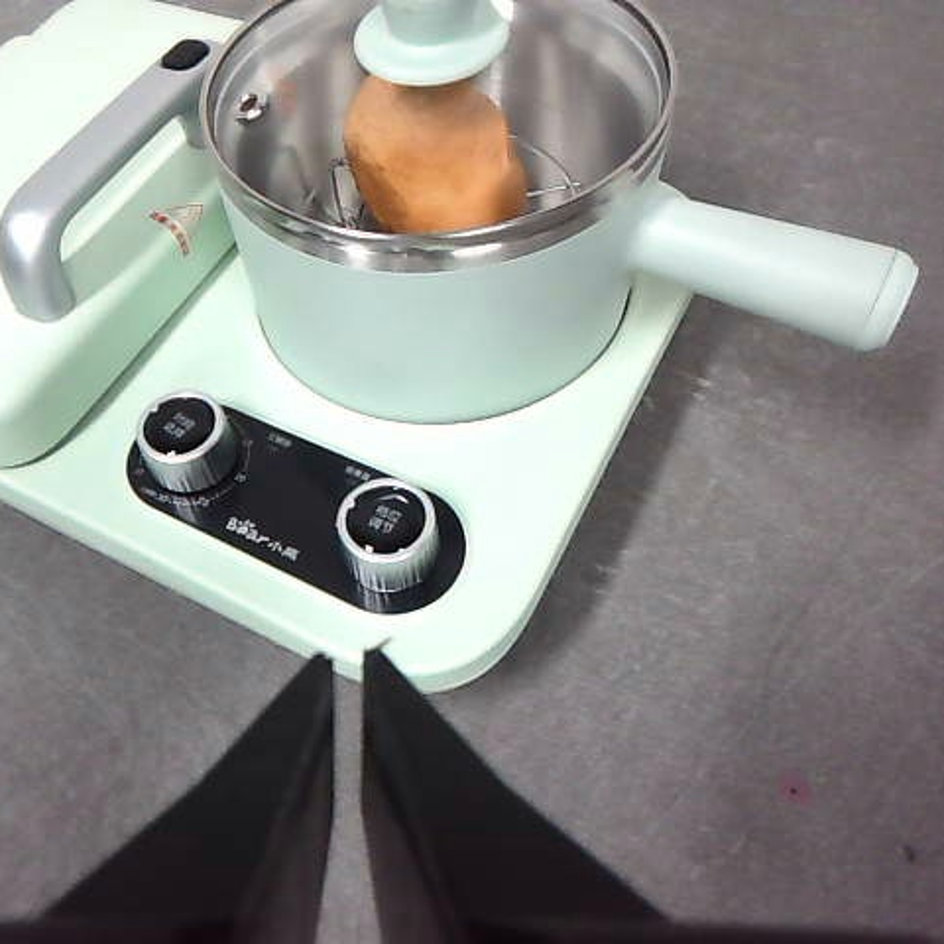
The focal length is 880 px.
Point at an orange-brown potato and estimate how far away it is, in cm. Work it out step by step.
Position in the image: (431, 156)
Edges: (347, 155), (514, 155)
Size in pixels = 514 − 347 = 167 px
Actual size ≈ 5.9 cm
Distance from the camera = focal length × actual size / size in pixels = 880 × 5.9 / 167 = 31.1 cm
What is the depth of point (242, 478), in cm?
32.4
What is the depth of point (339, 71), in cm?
33.1
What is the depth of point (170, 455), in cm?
31.1
